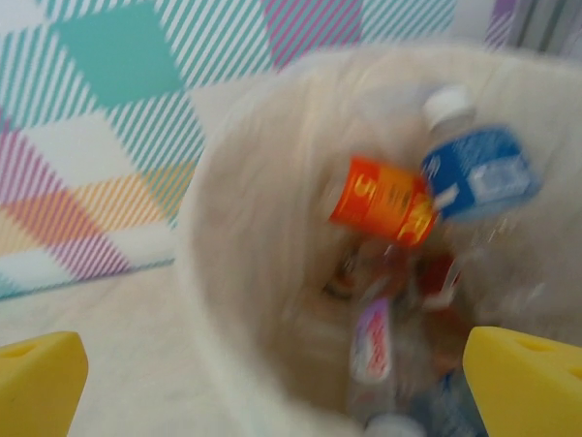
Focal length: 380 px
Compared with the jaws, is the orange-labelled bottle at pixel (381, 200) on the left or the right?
Right
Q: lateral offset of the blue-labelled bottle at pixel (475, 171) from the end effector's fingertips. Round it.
5 inches right
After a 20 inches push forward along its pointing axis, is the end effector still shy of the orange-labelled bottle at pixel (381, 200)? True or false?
False
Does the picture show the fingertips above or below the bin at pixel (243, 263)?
Below
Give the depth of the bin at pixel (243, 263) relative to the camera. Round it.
11 inches
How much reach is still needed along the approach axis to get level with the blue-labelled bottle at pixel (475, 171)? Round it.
6 inches
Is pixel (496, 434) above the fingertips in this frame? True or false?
False
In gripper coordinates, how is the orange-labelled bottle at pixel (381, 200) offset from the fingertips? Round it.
3 inches right, 2 inches down, 8 inches forward
